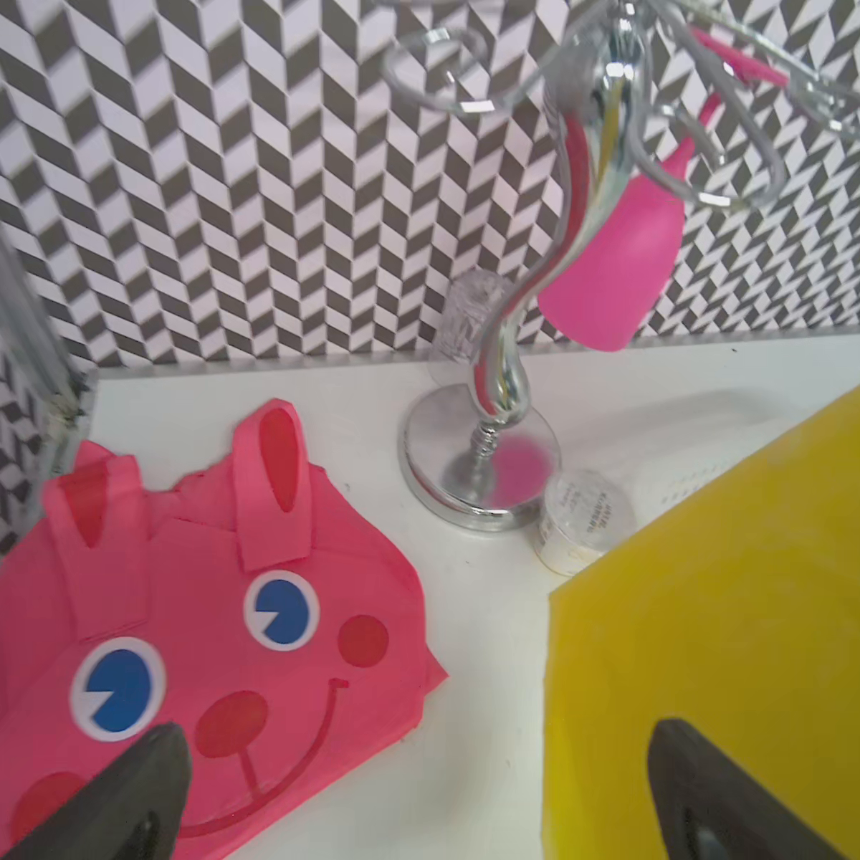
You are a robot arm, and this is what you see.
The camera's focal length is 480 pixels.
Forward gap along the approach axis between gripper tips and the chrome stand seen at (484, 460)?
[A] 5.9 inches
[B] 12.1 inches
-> B
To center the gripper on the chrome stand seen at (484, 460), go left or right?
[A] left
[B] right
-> B
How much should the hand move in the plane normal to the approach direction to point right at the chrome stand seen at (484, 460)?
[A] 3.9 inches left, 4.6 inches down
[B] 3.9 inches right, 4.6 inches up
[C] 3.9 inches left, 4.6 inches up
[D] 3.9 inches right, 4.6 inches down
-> D
